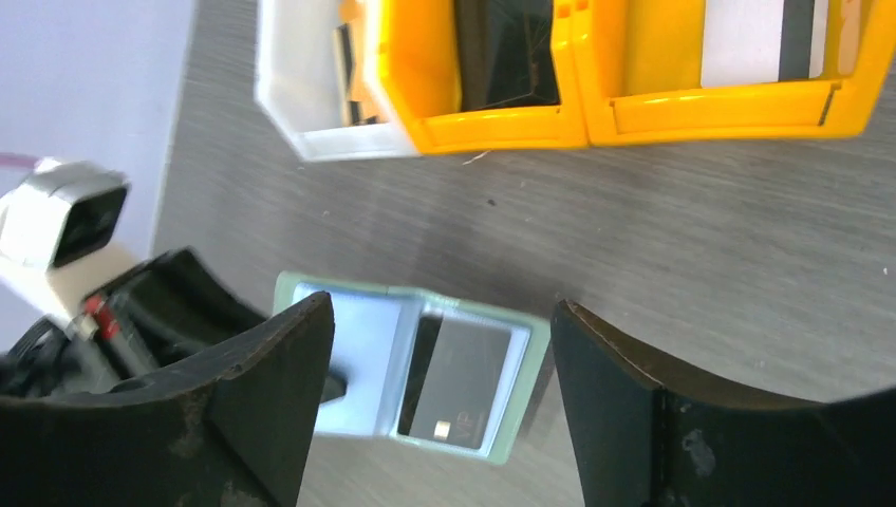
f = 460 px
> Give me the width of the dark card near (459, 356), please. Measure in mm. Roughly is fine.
About 51 mm.
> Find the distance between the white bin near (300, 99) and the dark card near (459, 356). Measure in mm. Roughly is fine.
About 245 mm.
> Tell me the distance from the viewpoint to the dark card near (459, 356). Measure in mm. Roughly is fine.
About 259 mm.
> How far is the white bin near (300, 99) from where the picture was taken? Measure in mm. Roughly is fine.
About 365 mm.
